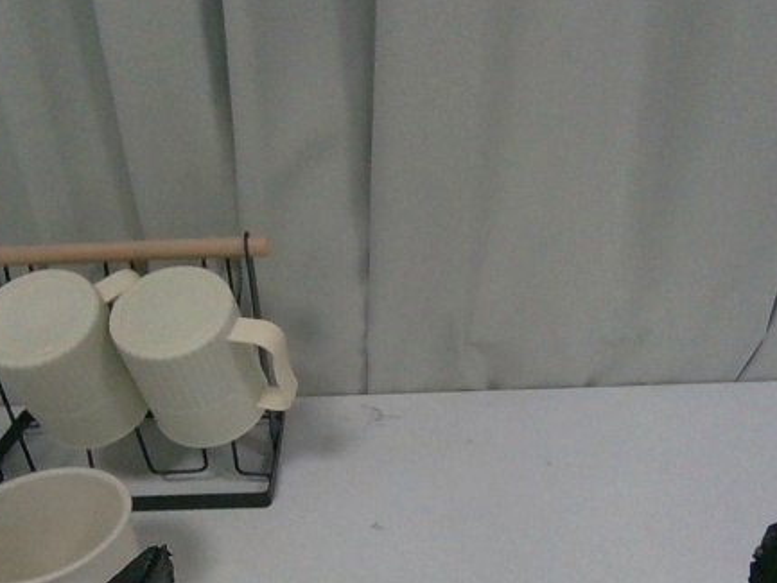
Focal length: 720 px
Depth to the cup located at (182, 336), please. Roughly 412 mm
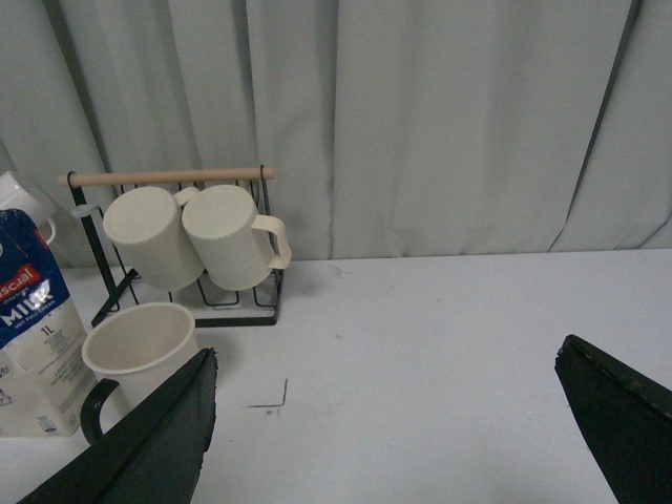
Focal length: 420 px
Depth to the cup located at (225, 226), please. Roughly 413 mm
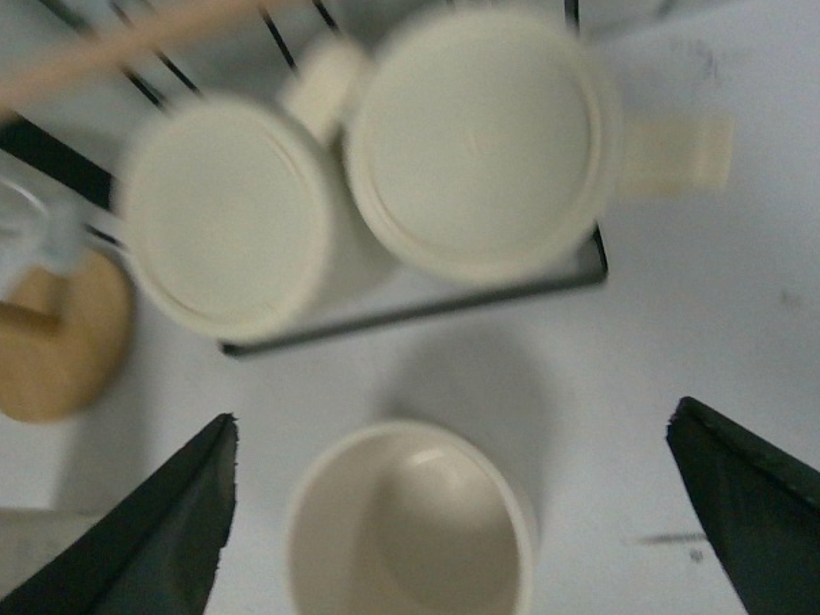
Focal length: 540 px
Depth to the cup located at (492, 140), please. Roughly 143 mm
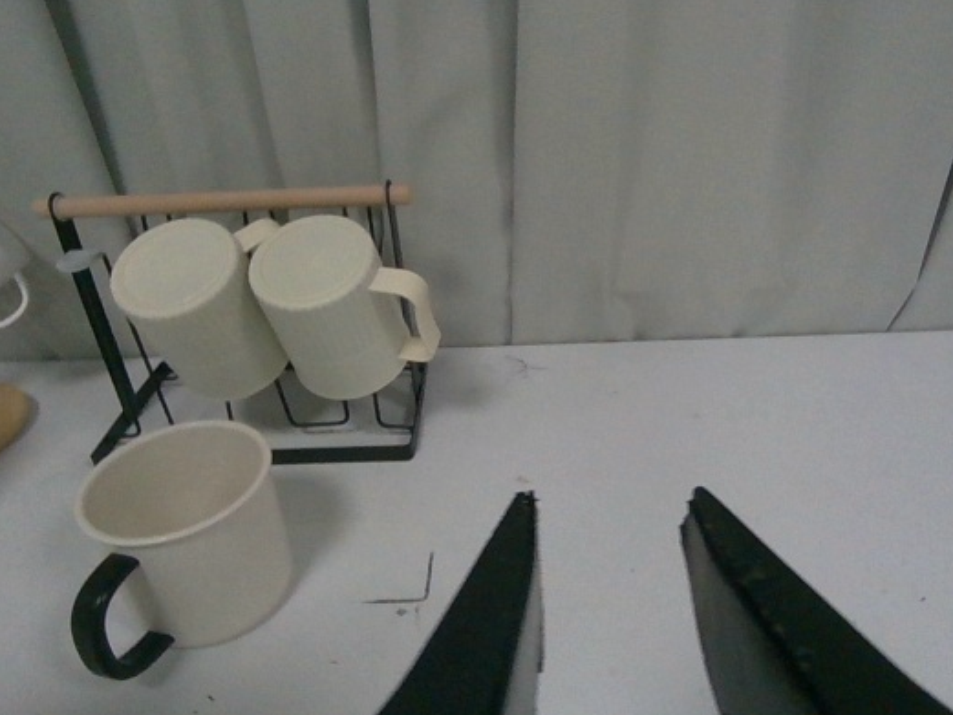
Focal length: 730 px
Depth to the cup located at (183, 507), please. Roughly 422 mm
